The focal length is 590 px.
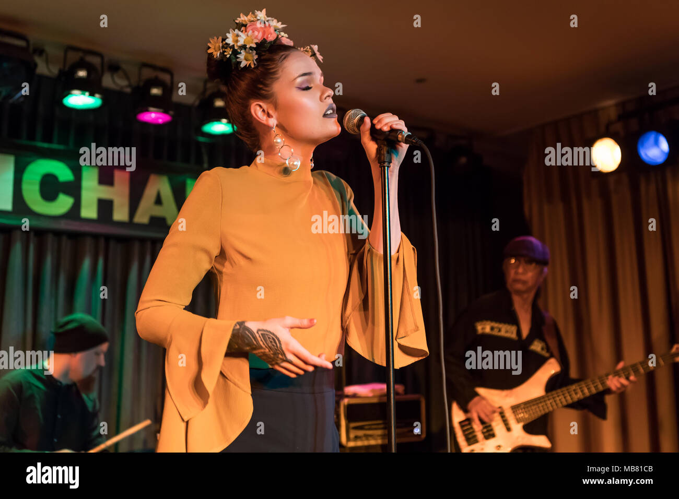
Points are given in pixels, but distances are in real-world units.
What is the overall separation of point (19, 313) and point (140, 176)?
0.97 meters

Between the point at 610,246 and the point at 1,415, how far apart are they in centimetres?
345

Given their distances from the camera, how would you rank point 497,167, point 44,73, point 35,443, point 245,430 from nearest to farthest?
point 245,430, point 35,443, point 44,73, point 497,167

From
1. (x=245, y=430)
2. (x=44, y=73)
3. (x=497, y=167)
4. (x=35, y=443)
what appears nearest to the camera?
(x=245, y=430)

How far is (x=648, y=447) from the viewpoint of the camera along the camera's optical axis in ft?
11.2

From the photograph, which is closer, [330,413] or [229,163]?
[330,413]

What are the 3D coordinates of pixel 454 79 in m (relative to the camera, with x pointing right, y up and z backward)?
(0.63, 0.93, -3.24)

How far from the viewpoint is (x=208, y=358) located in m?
1.35

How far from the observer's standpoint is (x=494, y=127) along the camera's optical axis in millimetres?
3773

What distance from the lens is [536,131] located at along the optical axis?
151 inches

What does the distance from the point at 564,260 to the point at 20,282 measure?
10.5 ft

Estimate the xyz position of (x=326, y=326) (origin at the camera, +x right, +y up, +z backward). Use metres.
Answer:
(-0.03, -0.19, -1.48)

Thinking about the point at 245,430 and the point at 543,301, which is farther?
the point at 543,301

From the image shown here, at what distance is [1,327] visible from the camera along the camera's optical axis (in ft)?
9.81

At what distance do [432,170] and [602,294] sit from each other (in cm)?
267

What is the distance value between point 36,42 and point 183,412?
8.27 feet

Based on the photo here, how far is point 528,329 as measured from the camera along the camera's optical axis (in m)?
3.34

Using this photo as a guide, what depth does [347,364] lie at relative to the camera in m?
3.76

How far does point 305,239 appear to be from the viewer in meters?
1.49

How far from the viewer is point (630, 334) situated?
3.55 m

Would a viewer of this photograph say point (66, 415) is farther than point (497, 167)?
No
